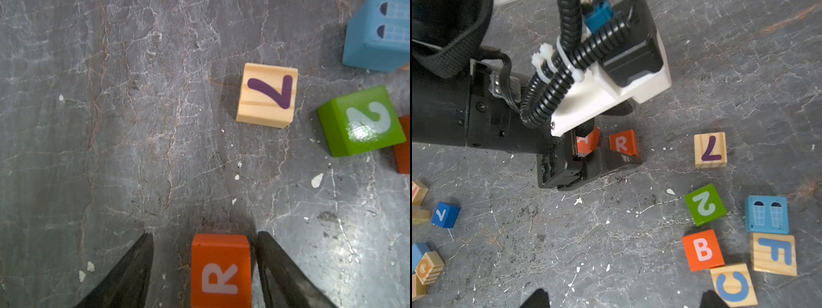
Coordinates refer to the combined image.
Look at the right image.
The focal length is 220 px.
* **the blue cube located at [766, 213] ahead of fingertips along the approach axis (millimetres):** 88
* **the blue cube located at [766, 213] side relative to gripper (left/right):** right
